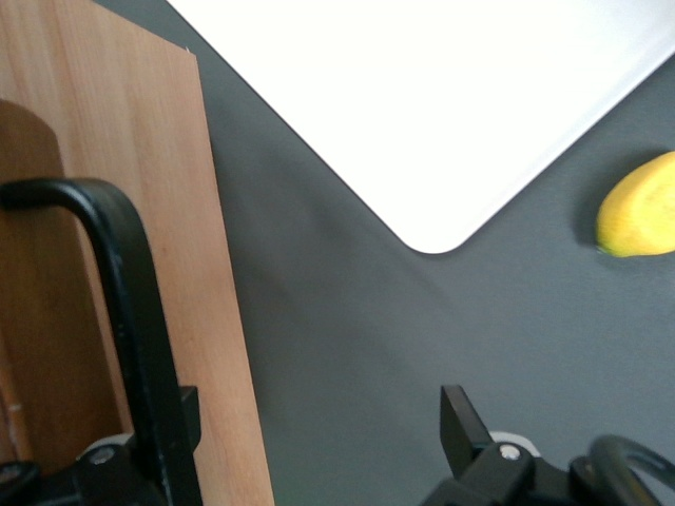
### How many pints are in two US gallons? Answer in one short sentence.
There are 16 US pints in two US gallons.

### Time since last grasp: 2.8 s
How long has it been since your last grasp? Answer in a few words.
2.8 seconds

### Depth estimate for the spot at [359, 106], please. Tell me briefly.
Its depth is about 13.4 in.

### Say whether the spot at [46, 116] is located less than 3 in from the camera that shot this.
nope

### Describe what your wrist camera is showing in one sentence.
A grey surface holds a bright white flat object with a rounded corner, a yellow lemon-like fruit and a wooden piece on the left, with black gripper parts in the foreground.

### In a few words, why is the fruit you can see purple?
It isn't purple; it's yellow.

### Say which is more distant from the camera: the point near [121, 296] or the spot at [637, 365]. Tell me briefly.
I think the spot at [637, 365].

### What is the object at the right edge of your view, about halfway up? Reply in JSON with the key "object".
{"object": "yellow fruit, probably a lemon"}

